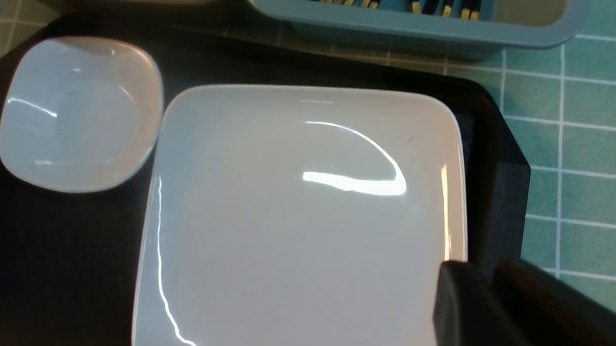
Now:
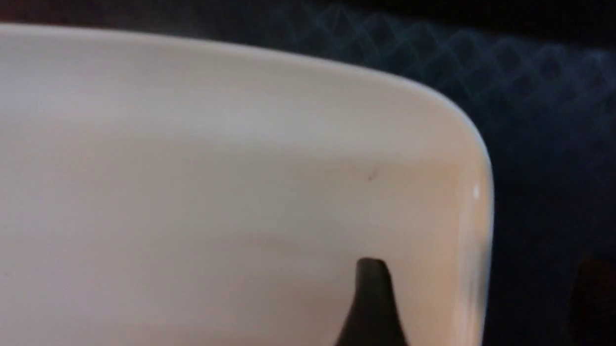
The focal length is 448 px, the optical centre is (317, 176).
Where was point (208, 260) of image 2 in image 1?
[255, 201]
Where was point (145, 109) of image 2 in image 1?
[232, 135]
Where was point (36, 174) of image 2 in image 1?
[180, 163]
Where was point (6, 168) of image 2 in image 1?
[167, 160]
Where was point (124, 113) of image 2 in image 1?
[223, 137]
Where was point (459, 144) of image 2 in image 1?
[369, 147]
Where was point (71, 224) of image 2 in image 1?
[193, 185]
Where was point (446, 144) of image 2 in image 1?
[363, 148]
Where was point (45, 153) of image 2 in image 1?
[186, 154]
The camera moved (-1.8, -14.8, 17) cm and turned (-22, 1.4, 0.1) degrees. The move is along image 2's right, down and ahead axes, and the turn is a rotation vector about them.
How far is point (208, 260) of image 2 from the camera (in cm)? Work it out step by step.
Match in image 1: (255, 201)
Lens distortion: small
Without the rotation = (255, 201) rotated by (22, -1.4, -0.1) degrees = (240, 23)
Parallax in y = 23 - 260 = -237 px
Pixels from centre = 23 - 176 = -153 px
Depth = (focal length * move down - pixels from centre * move ahead) / parallax = (448 * (-14.8) - (-153) * 17) / (-237) = (-6630.4 - (-2601)) / (-237) = -4029.4 / (-237) = 17.0 cm
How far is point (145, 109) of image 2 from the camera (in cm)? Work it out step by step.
Match in image 1: (232, 135)
Lens distortion: small
Without the rotation = (232, 135) rotated by (22, -1.4, -0.1) degrees = (209, -55)
Parallax in y = -55 - 109 = -164 px
Pixels from centre = -55 - 176 = -231 px
Depth = (focal length * move down - pixels from centre * move ahead) / parallax = (448 * (-14.8) - (-231) * 17) / (-164) = (-6630.4 - (-3927)) / (-164) = -2703.4 / (-164) = 16.5 cm
